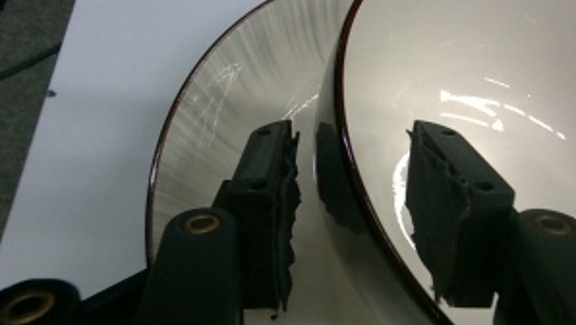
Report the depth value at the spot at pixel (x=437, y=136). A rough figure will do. 9 centimetres
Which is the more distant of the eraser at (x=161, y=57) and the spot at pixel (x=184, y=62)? Not in the image
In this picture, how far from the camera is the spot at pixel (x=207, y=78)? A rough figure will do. 12 centimetres
